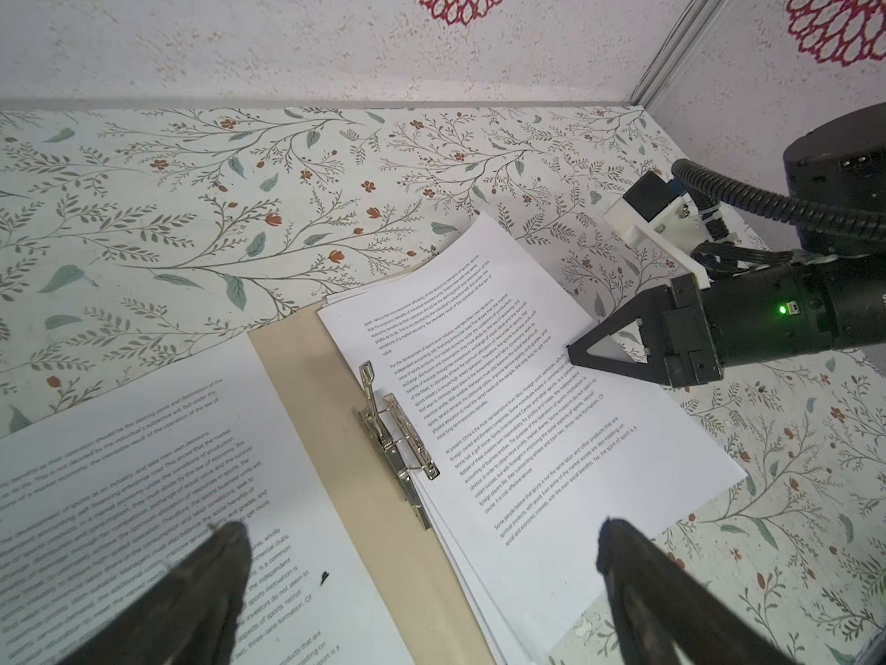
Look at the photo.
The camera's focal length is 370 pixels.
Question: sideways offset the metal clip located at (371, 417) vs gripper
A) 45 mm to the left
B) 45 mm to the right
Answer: A) 45 mm to the left

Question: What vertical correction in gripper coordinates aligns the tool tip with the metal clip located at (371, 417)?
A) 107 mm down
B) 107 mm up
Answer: A) 107 mm down

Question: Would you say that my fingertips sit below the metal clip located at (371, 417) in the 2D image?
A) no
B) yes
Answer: B) yes

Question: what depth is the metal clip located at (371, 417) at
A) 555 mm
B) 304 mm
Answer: B) 304 mm

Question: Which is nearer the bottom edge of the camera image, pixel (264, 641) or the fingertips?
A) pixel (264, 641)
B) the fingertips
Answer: A) pixel (264, 641)

